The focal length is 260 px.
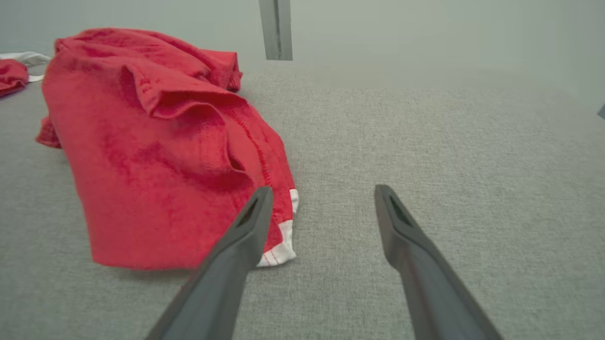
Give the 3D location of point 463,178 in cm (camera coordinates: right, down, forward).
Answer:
(13.4, 0.7, 20.5)

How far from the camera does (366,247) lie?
0.543 feet

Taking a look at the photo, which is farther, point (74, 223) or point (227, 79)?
point (227, 79)

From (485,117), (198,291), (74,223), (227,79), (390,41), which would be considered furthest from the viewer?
(390,41)

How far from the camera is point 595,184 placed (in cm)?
20.1

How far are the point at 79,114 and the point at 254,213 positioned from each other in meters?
0.14

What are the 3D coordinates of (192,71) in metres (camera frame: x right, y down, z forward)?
(-0.083, -0.074, 0.195)

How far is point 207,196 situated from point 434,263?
12.7cm

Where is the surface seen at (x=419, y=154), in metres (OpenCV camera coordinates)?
(0.106, -0.014, 0.227)

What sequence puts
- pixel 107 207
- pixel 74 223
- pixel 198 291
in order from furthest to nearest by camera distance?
pixel 74 223
pixel 107 207
pixel 198 291

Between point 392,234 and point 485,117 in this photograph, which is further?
point 485,117

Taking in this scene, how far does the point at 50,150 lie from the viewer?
240mm

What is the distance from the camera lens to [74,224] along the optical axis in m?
0.18

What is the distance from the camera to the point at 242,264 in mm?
79

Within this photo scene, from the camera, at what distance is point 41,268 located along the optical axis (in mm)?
165

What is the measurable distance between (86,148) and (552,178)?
13.73 inches

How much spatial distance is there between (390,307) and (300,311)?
0.169 ft

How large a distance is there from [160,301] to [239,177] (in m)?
0.09

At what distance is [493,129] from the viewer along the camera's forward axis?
0.26m

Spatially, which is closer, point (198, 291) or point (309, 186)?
point (198, 291)

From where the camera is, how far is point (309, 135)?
247mm

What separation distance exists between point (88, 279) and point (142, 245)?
51mm

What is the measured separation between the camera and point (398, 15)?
2.040ft
